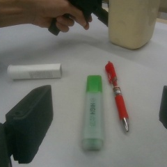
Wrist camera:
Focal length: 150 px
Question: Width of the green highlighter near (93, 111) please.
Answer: Probably around 2.3 cm.

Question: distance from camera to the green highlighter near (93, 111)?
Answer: It's 19.0 cm away.

